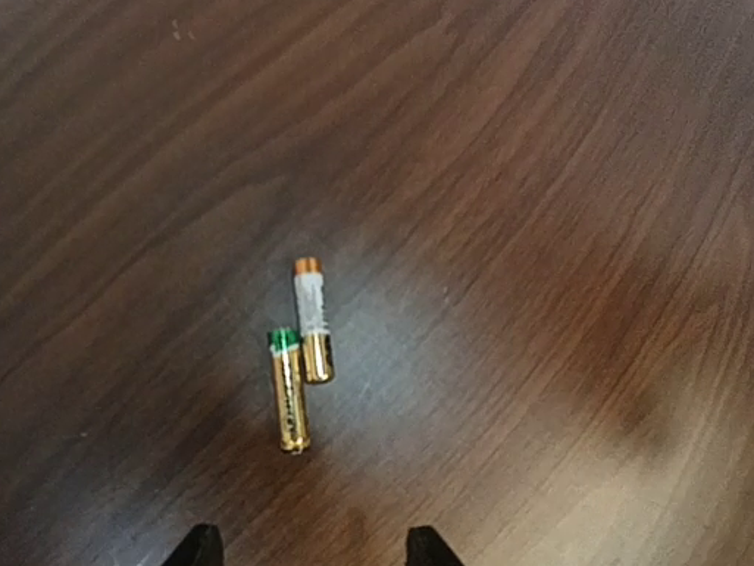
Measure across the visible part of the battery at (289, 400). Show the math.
Real size ≈ 4.3 cm
Edge pixels: (282, 328), (295, 453)
Apparent size = √((295 - 282)² + (453 - 328)²) = 126 px
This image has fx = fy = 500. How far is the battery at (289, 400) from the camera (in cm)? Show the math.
Depth = focal length · real size / apparent size = 500 · 4.3 / 126 = 17.1 cm
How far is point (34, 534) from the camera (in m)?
0.160
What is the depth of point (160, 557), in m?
0.159
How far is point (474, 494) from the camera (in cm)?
16.2
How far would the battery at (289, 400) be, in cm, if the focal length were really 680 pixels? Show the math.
Depth = focal length · real size / apparent size = 680 · 4.3 / 126 = 23.2 cm
